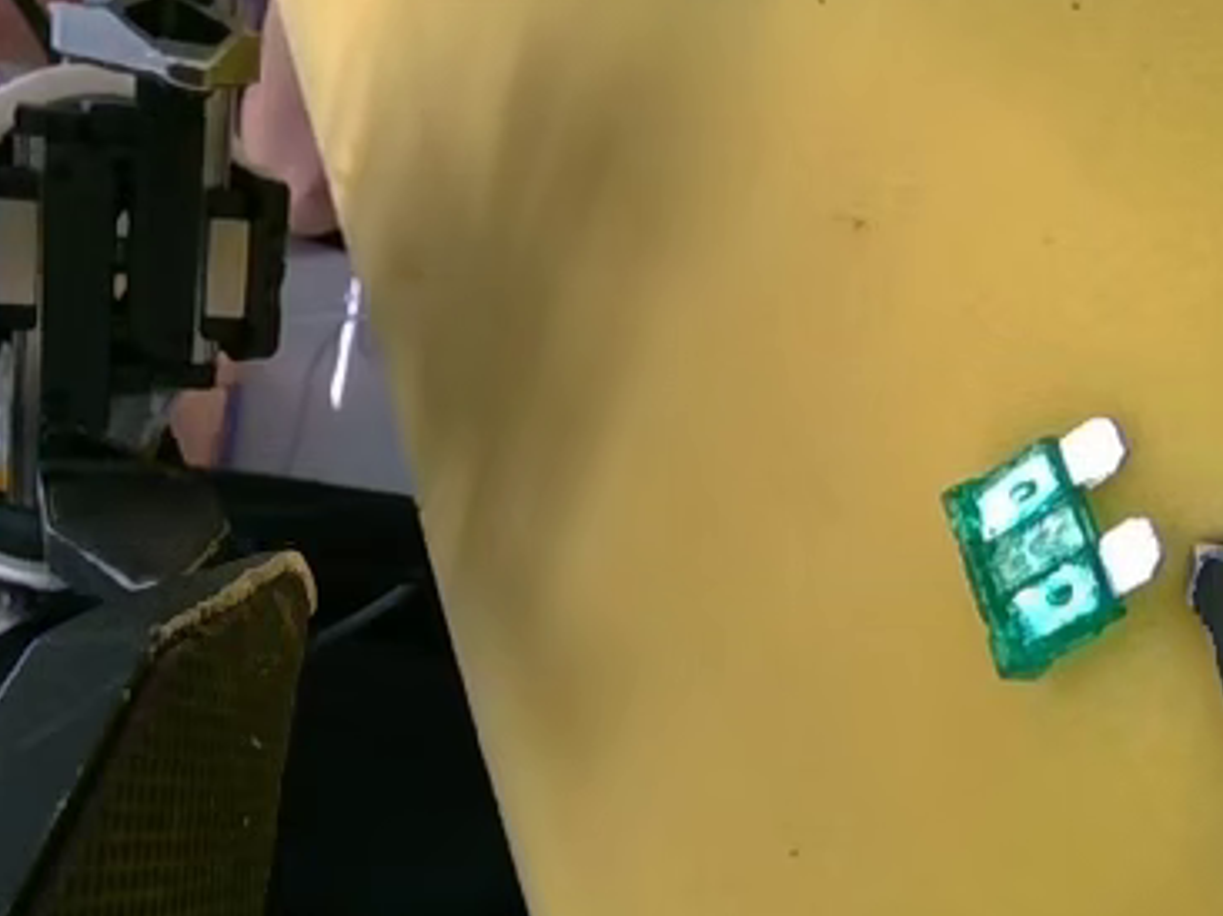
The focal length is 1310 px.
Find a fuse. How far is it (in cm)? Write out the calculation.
Pixel: (1050, 576)
Endpoints: (1024, 451), (1091, 640)
Size in the image = sqrt((1091 - 1024)^2 + (640 - 451)^2) = 201 px
Actual size ≈ 1.8 cm
Distance from the camera = focal length * actual size / size in the image = 1310 * 1.8 / 201 = 11.7 cm
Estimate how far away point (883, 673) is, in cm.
13.3
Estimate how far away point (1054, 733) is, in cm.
11.1
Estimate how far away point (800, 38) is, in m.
0.160
